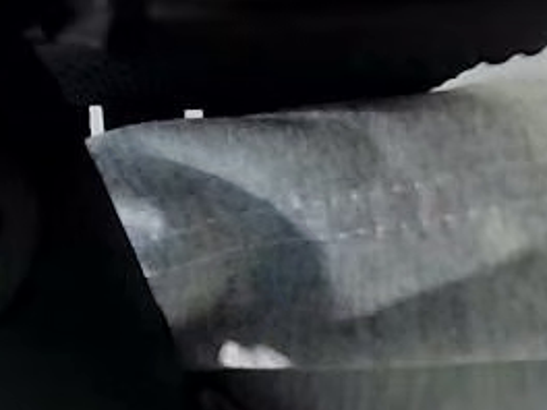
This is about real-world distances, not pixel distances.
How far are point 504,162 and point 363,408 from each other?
1.60 inches

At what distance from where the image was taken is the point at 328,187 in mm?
91

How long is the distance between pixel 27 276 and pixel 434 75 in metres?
0.068

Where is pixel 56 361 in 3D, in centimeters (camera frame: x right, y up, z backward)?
(-2.2, -1.6, -6.0)

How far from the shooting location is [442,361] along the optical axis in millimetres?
99

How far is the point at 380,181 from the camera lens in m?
0.093

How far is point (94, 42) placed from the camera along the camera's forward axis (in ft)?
0.253

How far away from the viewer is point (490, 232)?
10.0 centimetres

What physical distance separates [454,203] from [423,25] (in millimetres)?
26

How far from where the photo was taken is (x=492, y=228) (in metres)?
0.100

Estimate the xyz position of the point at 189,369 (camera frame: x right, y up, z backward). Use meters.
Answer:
(-0.012, -0.023, -0.086)

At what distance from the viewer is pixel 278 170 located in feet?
0.291

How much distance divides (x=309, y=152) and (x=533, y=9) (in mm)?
37

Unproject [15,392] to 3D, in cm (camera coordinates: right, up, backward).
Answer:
(-2.7, -1.9, -6.0)

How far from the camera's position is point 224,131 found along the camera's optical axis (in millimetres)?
90

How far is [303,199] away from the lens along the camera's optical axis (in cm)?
9.1
